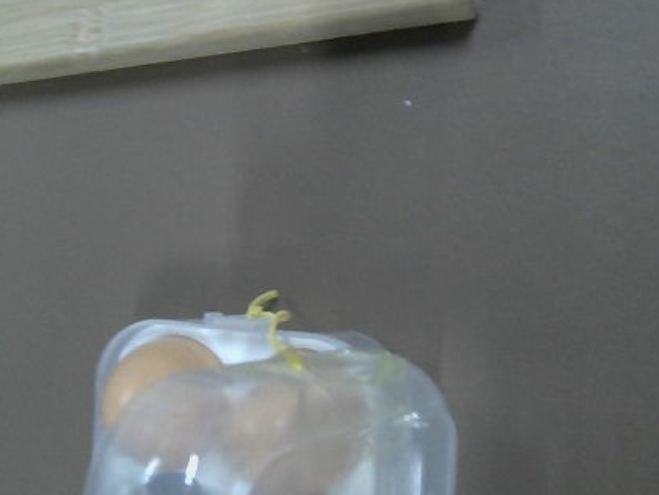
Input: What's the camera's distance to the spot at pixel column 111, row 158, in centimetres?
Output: 29.4 centimeters.
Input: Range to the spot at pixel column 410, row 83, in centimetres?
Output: 25.1 centimeters.
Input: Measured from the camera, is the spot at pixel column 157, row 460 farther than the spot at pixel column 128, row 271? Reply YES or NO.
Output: NO.
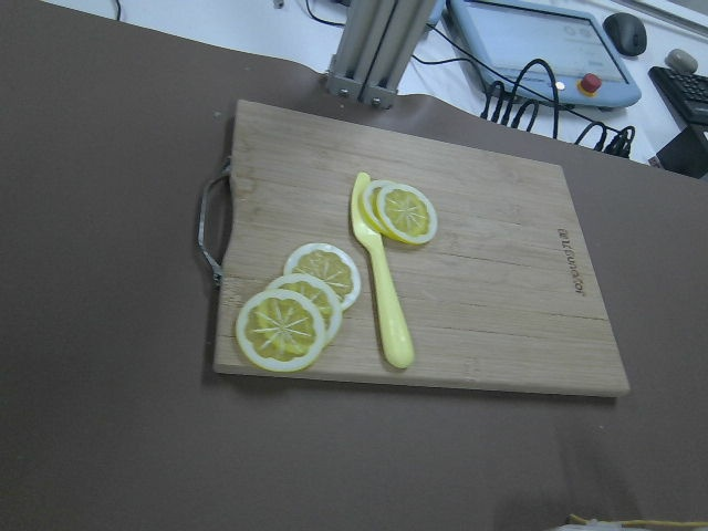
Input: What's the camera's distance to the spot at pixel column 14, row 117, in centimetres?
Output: 38.6 centimeters.
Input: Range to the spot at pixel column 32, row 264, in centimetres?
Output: 33.7 centimeters.
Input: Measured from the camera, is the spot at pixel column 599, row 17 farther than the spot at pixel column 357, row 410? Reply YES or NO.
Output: YES.
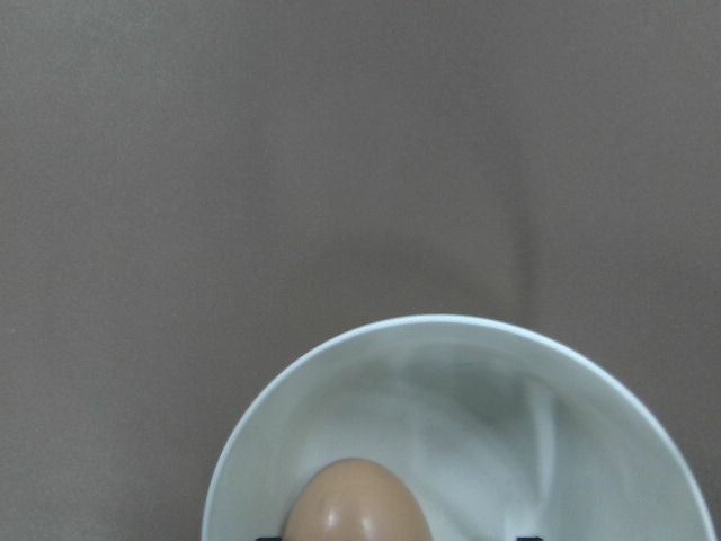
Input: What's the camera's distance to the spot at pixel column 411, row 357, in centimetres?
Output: 16.0 centimeters.
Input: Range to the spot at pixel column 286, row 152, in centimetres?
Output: 18.0 centimeters.
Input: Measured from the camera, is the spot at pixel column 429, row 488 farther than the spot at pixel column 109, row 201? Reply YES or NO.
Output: NO.
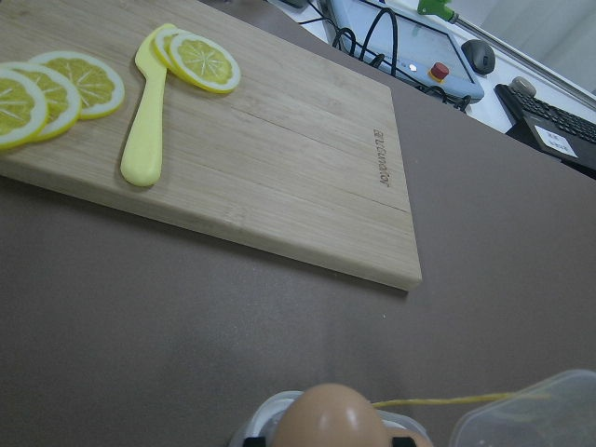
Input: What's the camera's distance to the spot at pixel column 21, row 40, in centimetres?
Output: 27.4 centimeters.
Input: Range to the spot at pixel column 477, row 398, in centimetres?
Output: 28.7 centimeters.
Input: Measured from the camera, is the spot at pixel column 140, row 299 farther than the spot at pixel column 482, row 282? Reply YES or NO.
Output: NO.
